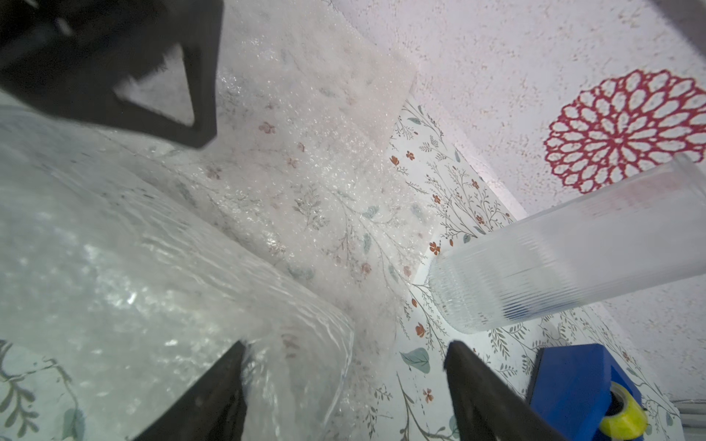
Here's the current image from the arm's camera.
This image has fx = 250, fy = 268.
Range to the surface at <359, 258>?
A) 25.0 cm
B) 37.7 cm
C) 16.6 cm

A

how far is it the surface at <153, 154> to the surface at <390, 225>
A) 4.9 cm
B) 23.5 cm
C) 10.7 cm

B

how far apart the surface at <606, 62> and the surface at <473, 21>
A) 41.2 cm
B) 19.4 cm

B

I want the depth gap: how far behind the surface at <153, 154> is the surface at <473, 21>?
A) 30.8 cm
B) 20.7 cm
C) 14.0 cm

B

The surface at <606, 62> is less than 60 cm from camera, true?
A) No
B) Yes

B

